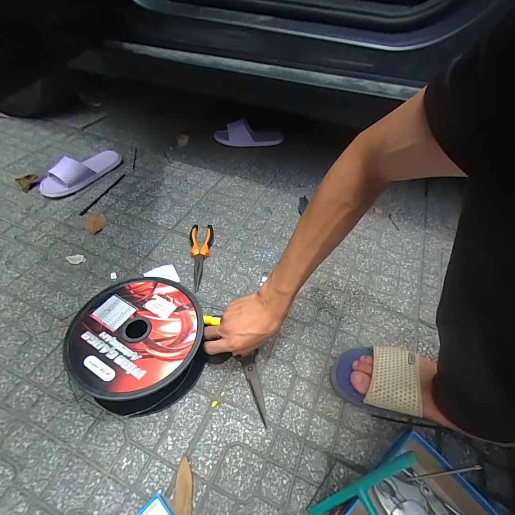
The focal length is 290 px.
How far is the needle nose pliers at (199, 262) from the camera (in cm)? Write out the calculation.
Opposite edges: (196, 224), (196, 292)
Physical size parallel to the image plane ≈ 15.9 cm
Size in the image = 292 - 224 = 68 px
Depth = focal length * physical size / size in the image = 290 * 15.9 / 68 = 67.8 cm
